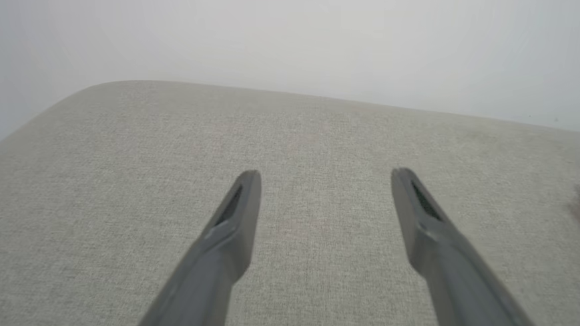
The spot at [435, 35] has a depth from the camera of 597 mm.
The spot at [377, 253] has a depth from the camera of 259 mm.
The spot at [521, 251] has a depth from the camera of 265 mm.
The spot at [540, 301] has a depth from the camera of 234 mm.
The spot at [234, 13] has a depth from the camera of 596 mm.
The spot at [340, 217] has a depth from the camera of 287 mm.
